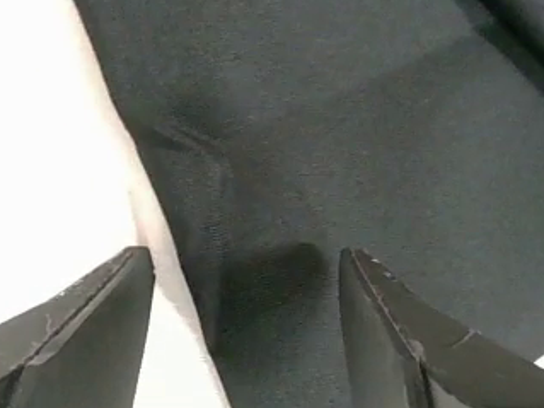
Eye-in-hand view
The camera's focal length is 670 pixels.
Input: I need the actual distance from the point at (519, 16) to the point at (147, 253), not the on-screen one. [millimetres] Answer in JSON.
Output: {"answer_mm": 120}
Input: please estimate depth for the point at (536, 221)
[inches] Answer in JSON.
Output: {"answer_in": 7.7}
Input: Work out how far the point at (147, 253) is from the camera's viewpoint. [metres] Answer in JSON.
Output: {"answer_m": 0.144}
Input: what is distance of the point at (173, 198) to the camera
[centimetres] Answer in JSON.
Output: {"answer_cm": 14.5}
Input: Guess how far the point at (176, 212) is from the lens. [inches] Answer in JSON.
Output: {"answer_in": 5.7}
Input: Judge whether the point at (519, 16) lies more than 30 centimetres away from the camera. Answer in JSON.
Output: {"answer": false}
